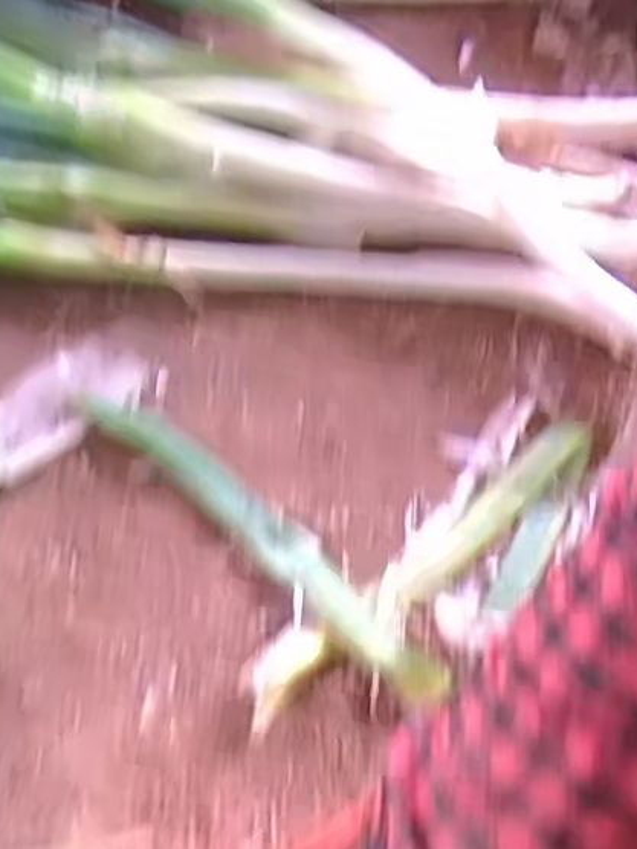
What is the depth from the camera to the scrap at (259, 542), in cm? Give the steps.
Edges: (100, 397), (438, 701)
True size parallel to the image plane ≈ 24.0 cm
Apparent size = √((438 - 100)² + (701 - 397)²) = 455 px
Focal length ≈ 890 px
Distance from the camera = focal length · true size / apparent size = 890 · 24.0 / 455 = 46.9 cm
